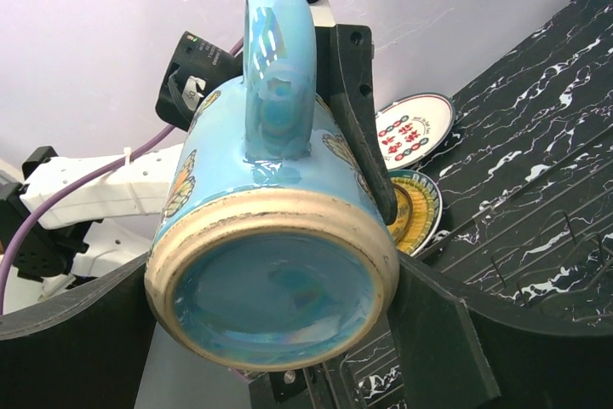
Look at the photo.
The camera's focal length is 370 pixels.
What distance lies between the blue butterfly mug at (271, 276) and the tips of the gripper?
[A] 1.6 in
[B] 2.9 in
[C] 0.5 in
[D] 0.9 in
[A]
